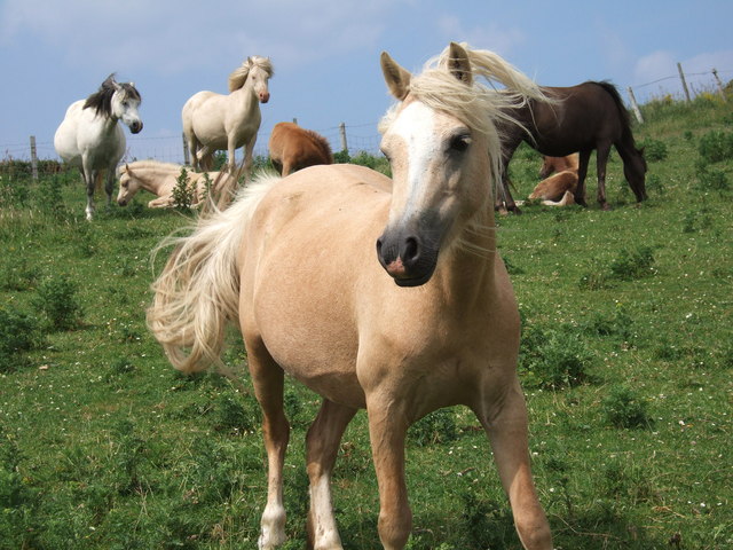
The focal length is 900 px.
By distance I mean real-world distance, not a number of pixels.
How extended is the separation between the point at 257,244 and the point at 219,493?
1.43 metres

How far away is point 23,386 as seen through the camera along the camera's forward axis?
755 cm

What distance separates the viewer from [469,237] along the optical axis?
3.41 m

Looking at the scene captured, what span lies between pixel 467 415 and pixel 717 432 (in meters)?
1.69

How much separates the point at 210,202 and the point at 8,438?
204 cm

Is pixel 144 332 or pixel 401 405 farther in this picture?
pixel 144 332

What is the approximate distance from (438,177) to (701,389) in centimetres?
421

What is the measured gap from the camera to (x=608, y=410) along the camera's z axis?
19.5 ft

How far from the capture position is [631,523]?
446 centimetres

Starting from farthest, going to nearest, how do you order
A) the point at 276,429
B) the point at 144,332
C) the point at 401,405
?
1. the point at 144,332
2. the point at 276,429
3. the point at 401,405

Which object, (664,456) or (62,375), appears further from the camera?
(62,375)

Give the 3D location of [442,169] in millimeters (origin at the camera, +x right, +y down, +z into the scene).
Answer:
(268, -372, 3156)

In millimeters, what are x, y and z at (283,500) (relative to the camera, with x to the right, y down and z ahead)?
(-467, 1266, 5051)

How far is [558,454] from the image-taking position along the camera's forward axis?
5.43m

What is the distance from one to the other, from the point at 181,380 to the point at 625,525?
4.13 meters

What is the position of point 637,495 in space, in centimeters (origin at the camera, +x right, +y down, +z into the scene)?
(143, 117, 475)

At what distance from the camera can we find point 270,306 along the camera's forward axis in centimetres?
454

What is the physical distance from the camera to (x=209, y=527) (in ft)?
15.7

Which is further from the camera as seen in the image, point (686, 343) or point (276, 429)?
point (686, 343)

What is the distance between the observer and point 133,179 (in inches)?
725

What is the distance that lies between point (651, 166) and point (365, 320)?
16.3 m

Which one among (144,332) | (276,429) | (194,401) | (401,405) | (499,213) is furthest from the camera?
(499,213)

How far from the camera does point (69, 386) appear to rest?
752 centimetres
